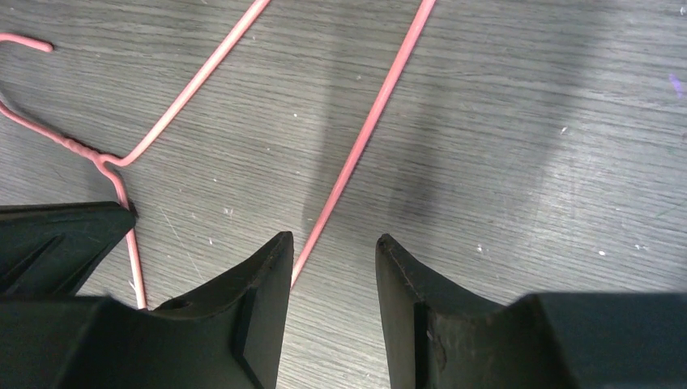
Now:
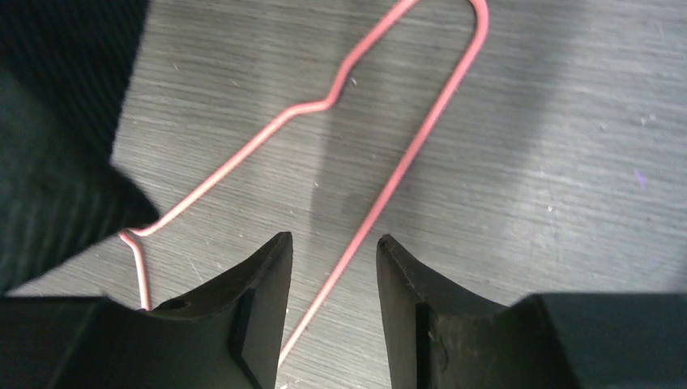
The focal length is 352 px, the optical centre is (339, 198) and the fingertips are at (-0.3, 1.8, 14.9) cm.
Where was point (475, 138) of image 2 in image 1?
[475, 47]
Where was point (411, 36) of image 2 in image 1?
out of view
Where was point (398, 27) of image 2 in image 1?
out of view
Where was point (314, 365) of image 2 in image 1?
[299, 325]
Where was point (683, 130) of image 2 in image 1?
out of view
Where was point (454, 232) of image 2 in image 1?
[451, 164]
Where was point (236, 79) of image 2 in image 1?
out of view
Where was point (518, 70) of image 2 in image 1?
out of view
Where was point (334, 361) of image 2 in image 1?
[320, 320]
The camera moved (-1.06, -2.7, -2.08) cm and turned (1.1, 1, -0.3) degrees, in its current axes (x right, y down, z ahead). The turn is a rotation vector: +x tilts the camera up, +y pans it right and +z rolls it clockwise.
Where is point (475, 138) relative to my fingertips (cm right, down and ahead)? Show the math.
In image 1: (475, 47)
Lens distortion: small
With the camera's turn undone = (475, 47) rotated by (-1.1, -1, 0.3) degrees = (468, 57)
Parallax in y = 57 - 138 = -81 px
Pixels from centre = 57 - 198 = -141 px
Depth = (focal length · move down - pixels from centre · move ahead) / parallax = (352 · (-2.7) - (-141) · (-2.08)) / (-81) = (-950.4 - 293.28) / (-81) = -1243.68 / (-81) = 15.4 cm
Right of the camera = (x - centre x) · depth / focal length = (475 - 339) · 15.4 / 352 = 6.0 cm
Down from the camera = (y - centre y) · depth / focal length = (138 - 198) · 15.4 / 352 = -2.6 cm
From the fingertips = (right, down, depth) - fingertips = (6.0, -2.6, 15.4) - (-0.3, 1.8, 14.9) = (6.3, -4.4, 0.5) cm
Between the fingers? no
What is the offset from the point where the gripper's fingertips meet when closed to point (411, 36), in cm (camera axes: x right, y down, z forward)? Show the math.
In image 1: out of view, so can't triangulate
Depth ≈ 14.8 cm
Right of the camera = (x - centre x) · depth / focal length = (411 - 339) · 14.8 / 352 = 3.0 cm
Down from the camera = (y - centre y) · depth / focal length = (36 - 198) · 14.8 / 352 = -6.8 cm
From the fingertips = (right, down, depth) - fingertips = (3.0, -6.8, 14.8) - (-0.3, 1.8, 14.9) = (3.3, -8.6, -0.1) cm
Between the fingers? no
